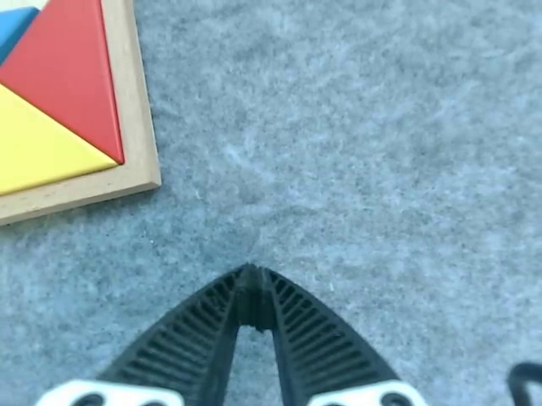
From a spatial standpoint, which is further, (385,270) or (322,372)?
(385,270)

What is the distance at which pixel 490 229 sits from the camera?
0.420 ft

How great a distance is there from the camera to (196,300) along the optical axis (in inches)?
4.19

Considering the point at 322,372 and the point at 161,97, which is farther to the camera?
the point at 161,97

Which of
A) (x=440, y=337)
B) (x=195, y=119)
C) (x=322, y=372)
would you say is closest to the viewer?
(x=322, y=372)

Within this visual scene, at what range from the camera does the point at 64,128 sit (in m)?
0.14

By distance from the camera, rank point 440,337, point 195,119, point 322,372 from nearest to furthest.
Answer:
1. point 322,372
2. point 440,337
3. point 195,119

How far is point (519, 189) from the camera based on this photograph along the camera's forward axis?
0.13 m

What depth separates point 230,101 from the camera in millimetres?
146

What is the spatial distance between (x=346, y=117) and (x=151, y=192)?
7.9 cm

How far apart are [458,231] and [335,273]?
44 millimetres

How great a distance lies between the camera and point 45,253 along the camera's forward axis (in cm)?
14.8

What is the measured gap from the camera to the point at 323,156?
0.14 m

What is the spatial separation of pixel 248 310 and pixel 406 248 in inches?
2.26

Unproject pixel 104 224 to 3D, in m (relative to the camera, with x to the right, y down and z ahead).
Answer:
(-0.067, 0.008, 0.146)

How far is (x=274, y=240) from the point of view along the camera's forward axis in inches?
5.38

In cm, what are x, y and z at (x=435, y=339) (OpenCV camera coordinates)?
(5.0, 4.5, 12.5)

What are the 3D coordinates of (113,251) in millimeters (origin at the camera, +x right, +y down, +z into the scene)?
(-63, 18, 144)

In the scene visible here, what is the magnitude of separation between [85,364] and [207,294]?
6.5 cm

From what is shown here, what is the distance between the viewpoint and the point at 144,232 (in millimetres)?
144

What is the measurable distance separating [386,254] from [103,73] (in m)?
0.12

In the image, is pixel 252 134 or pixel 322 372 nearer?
pixel 322 372

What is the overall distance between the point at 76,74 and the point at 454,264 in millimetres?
153
